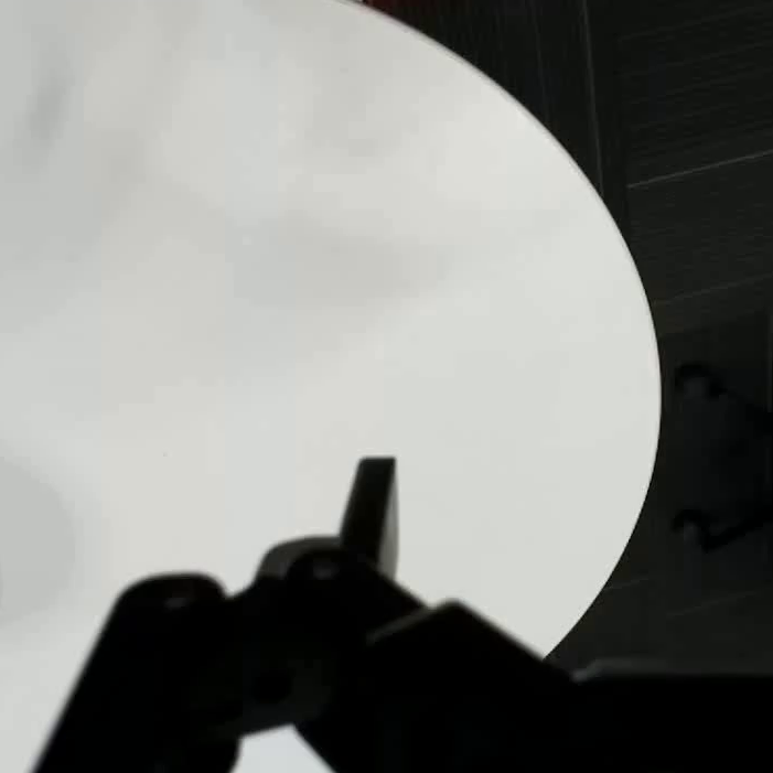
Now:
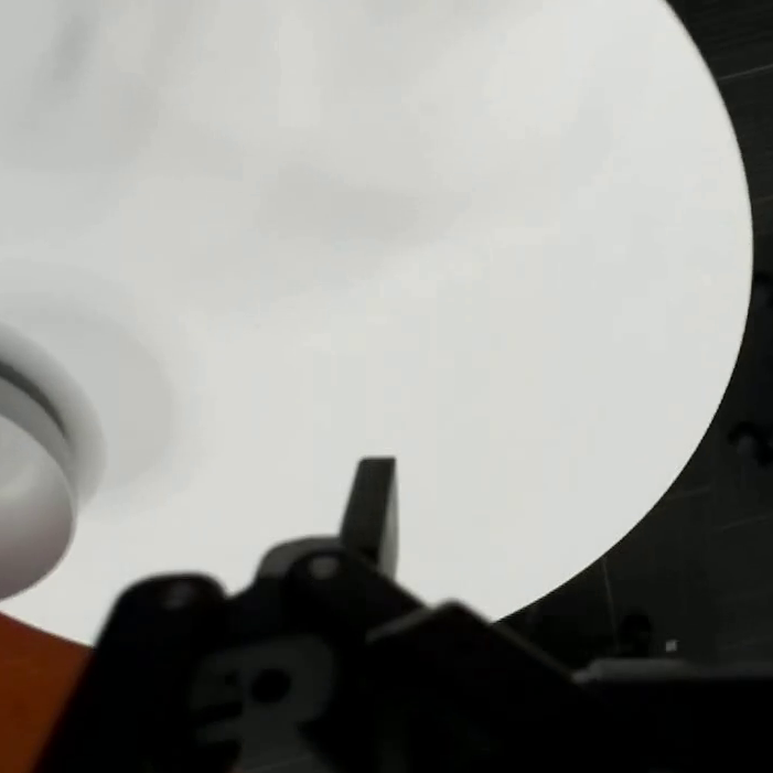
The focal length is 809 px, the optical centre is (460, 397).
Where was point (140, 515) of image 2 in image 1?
[38, 647]
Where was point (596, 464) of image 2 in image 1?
[515, 583]
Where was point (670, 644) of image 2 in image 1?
hidden
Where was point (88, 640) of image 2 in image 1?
out of view
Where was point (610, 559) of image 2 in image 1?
[559, 650]
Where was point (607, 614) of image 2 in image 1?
hidden
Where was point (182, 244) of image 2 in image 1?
[79, 377]
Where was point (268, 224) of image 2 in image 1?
[169, 357]
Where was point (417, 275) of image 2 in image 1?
[323, 403]
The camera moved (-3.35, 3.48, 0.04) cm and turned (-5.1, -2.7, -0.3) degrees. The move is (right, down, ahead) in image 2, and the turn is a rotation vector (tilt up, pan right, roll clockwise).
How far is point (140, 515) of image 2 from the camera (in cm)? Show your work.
Same point in image 1: (38, 647)
Lens distortion: small
Without the rotation = (38, 647) rotated by (5.1, 2.7, 0.3) degrees = (93, 563)
Disparity in y = 563 - 515 = 48 px
Pixels from centre = 563 - 397 = 166 px
Depth = (focal length * move down - pixels from centre * move ahead) / disparity = (809 * 3.48 - 166 * 0.04) / 48 = (2815.32 - 6.64) / 48 = 2808.68 / 48 = 58.5 cm
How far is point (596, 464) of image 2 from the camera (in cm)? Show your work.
Same point in image 1: (515, 583)
Lens distortion: small
Without the rotation = (515, 583) rotated by (5.1, 2.7, 0.3) degrees = (551, 510)
Disparity in y = 510 - 464 = 46 px
Pixels from centre = 510 - 397 = 113 px
Depth = (focal length * move down - pixels from centre * move ahead) / disparity = (809 * 3.48 - 113 * 0.04) / 46 = (2815.32 - 4.52) / 46 = 2810.8 / 46 = 61.1 cm
